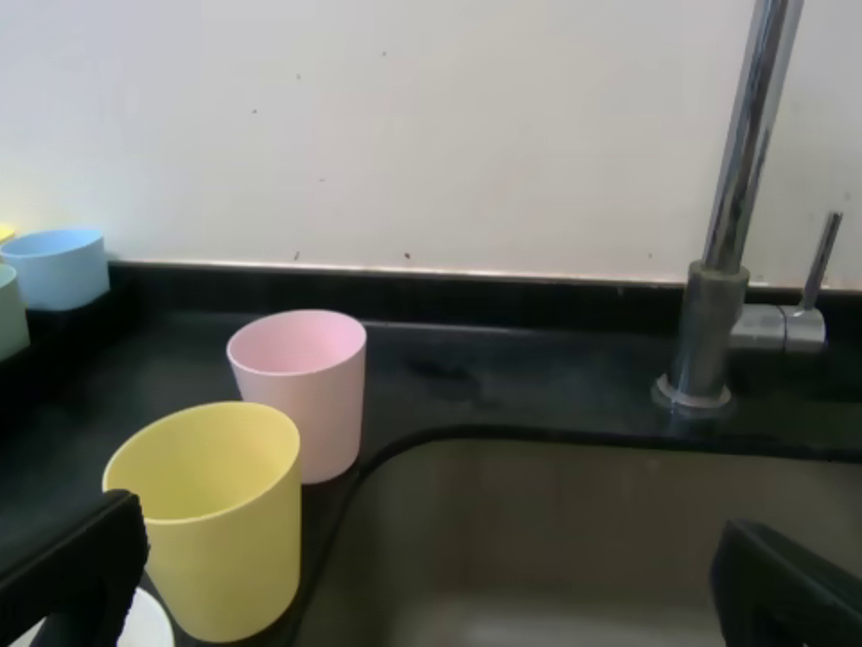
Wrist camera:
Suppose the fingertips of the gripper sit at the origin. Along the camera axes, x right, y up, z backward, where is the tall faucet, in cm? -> (18.7, 11.3, -25.5)
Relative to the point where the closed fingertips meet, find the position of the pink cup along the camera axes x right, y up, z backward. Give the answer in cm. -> (-6.7, 0.4, -20.5)
